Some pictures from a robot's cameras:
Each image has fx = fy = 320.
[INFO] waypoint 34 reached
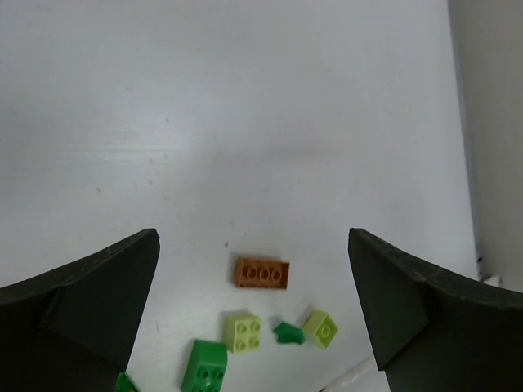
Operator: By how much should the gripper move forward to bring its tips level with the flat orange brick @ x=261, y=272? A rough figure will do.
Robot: Around 8 cm to go.
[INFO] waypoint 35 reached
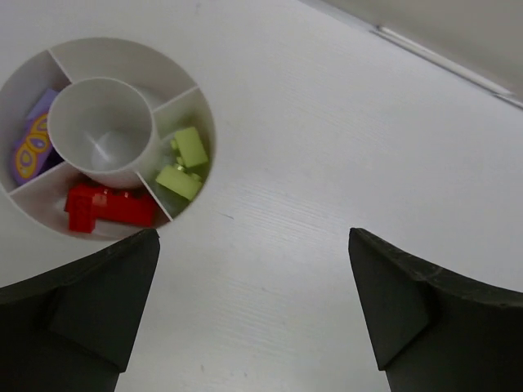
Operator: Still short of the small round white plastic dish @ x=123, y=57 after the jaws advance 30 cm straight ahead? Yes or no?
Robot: No
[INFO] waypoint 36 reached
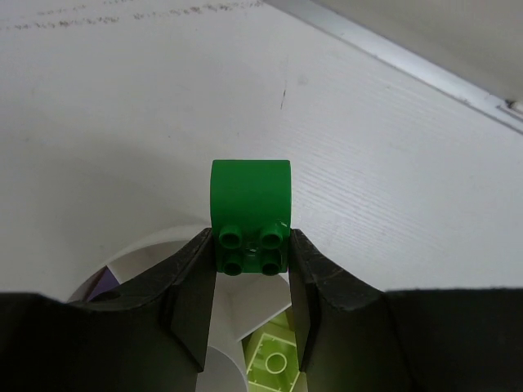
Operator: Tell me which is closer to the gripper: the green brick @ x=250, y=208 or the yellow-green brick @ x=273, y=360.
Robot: The green brick — that one's closer.
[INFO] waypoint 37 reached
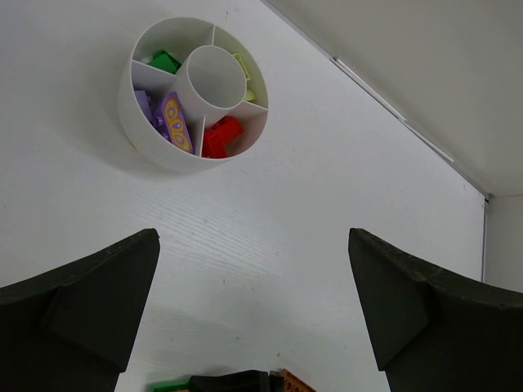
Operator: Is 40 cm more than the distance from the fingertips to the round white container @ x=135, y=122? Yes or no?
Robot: Yes
